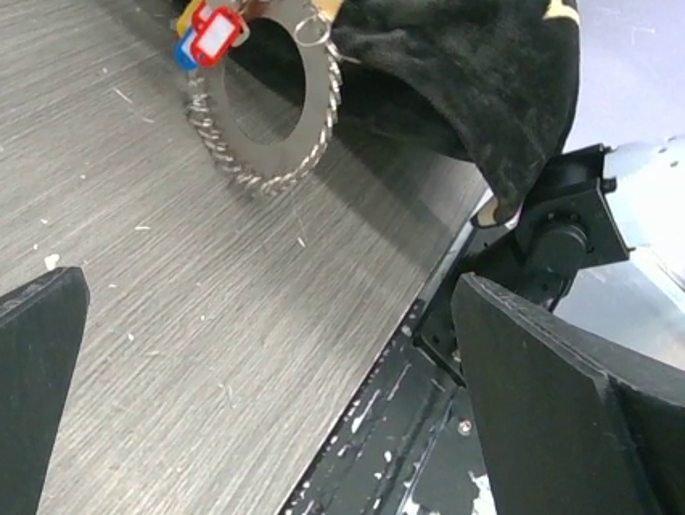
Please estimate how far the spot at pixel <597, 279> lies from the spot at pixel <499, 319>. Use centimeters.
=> The spot at pixel <597, 279> and the spot at pixel <499, 319> are 61.9 cm apart.
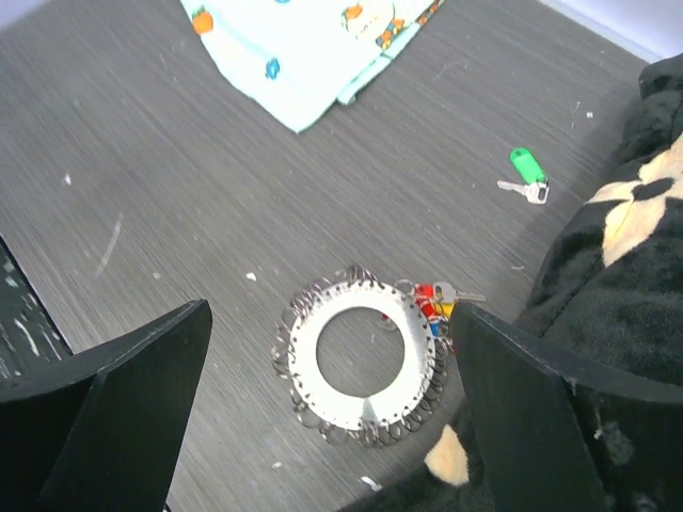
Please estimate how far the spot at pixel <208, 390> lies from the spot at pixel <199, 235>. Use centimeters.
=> The spot at pixel <208, 390> and the spot at pixel <199, 235> are 17.0 cm apart.
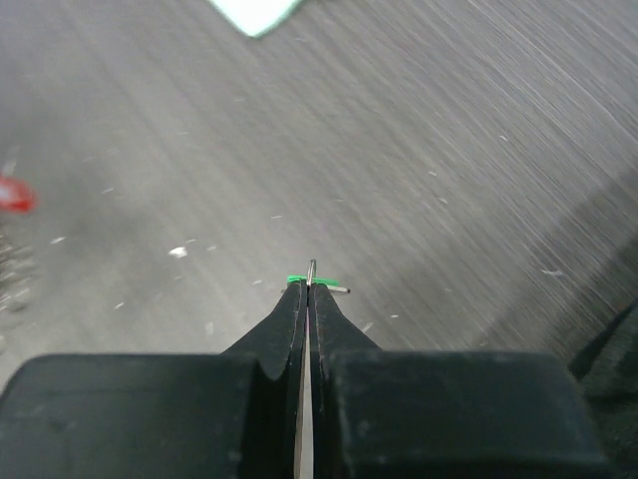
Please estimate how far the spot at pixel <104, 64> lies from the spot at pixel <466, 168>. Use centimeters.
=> The spot at pixel <104, 64> and the spot at pixel <466, 168> are 31.5 cm apart.
